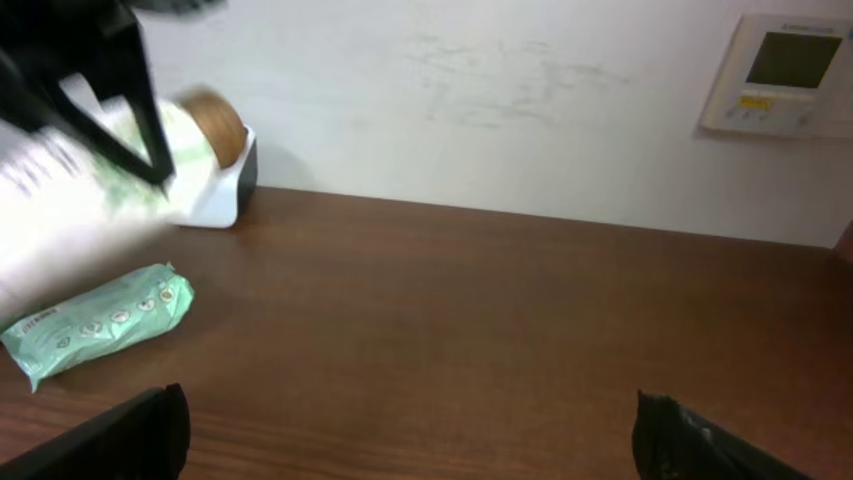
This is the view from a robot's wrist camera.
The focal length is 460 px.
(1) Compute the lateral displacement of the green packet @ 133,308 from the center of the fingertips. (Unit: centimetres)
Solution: Something like 19.8 centimetres left.
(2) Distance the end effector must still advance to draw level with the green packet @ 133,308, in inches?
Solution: Roughly 8.4 inches.
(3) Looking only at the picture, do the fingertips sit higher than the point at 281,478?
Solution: Yes.
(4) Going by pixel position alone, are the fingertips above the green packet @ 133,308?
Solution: No.
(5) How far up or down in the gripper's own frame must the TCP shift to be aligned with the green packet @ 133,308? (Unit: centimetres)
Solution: You'd move 10.5 centimetres down.
